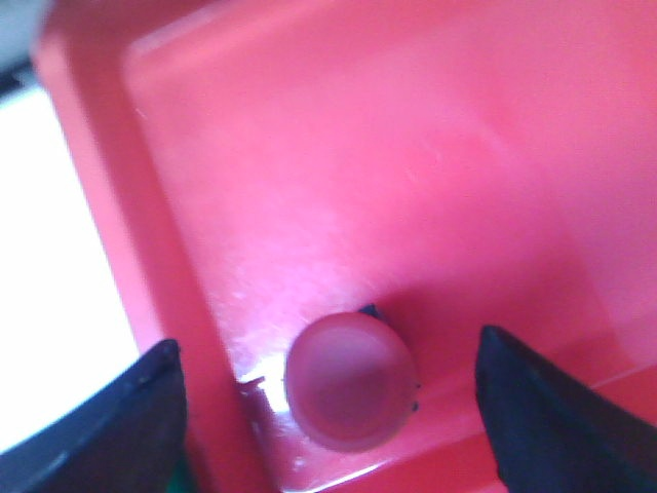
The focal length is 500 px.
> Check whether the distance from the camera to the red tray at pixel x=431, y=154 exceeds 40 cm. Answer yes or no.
no
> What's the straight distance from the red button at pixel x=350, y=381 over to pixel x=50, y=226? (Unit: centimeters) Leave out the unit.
18
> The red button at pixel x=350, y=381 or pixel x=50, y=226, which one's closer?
red button at pixel x=350, y=381
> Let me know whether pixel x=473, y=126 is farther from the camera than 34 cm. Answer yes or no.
no
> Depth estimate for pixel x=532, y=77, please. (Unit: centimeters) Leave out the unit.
22
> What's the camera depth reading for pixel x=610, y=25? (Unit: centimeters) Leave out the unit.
21
